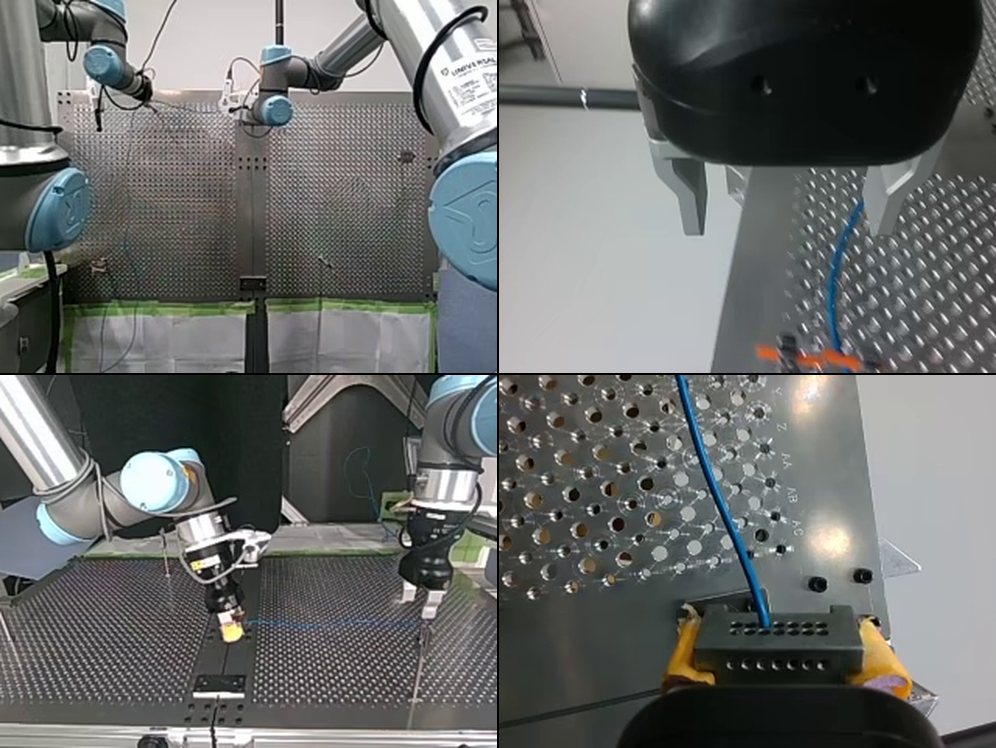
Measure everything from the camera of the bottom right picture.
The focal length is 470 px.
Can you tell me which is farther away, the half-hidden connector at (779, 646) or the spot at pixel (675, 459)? spot at pixel (675, 459)
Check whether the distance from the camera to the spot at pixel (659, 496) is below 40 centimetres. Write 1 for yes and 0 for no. 1
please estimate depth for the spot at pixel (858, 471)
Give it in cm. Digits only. 28.1
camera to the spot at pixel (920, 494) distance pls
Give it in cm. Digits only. 31.1
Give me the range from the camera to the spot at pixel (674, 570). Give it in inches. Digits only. 10.7
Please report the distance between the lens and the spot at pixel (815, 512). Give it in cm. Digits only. 27.9
